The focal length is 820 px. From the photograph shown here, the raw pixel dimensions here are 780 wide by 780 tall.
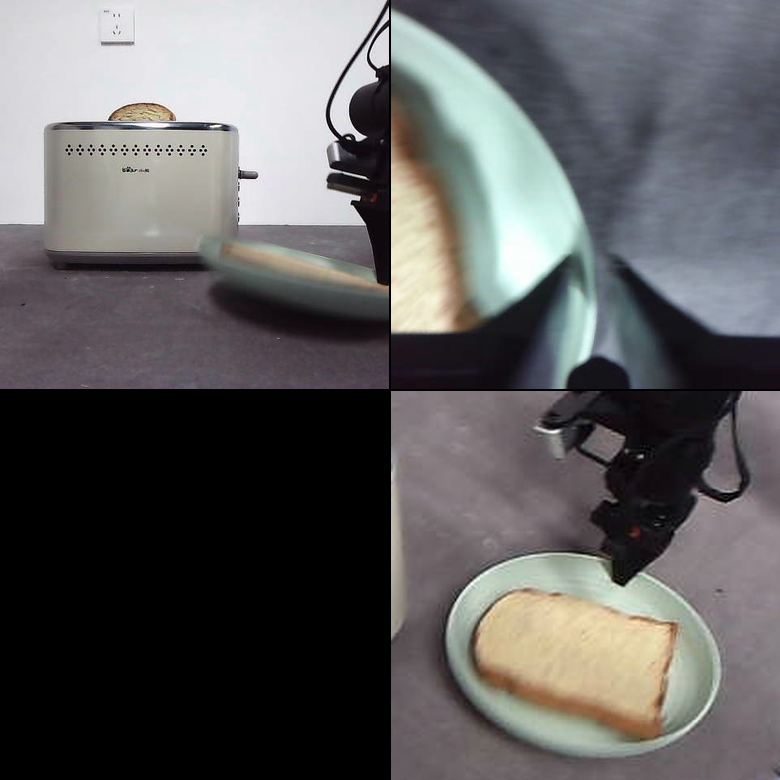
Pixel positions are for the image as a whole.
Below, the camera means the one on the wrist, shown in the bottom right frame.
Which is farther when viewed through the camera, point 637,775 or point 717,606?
point 717,606

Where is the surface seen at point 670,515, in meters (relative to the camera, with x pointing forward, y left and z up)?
(0.603, -0.062, 0.052)

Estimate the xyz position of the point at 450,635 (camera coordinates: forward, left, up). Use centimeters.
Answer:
(60.5, 9.9, -3.6)

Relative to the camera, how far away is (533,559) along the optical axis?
0.663 meters

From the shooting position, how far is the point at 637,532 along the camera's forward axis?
1.982 feet

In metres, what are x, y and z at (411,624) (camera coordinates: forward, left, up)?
(0.643, 0.134, -0.030)

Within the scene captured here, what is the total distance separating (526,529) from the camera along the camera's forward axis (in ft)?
2.344

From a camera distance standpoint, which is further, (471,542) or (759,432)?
(759,432)

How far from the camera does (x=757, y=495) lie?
77.1 cm

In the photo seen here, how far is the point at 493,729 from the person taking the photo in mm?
594

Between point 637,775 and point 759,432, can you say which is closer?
point 637,775

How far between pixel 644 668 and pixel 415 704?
0.167 meters

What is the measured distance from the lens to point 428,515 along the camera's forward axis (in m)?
0.713

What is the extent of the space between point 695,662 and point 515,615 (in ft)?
0.466

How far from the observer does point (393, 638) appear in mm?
632

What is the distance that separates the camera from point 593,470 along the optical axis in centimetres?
77.0

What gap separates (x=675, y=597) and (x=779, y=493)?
0.188 metres

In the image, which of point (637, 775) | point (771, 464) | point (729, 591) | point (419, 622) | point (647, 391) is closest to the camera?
point (647, 391)

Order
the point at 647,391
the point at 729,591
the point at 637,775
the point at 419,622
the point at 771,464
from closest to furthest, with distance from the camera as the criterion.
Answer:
1. the point at 647,391
2. the point at 637,775
3. the point at 419,622
4. the point at 729,591
5. the point at 771,464

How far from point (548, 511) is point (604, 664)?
0.186m

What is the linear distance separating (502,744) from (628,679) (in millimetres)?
100

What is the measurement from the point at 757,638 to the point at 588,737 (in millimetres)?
173

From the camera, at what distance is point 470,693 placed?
1.941ft
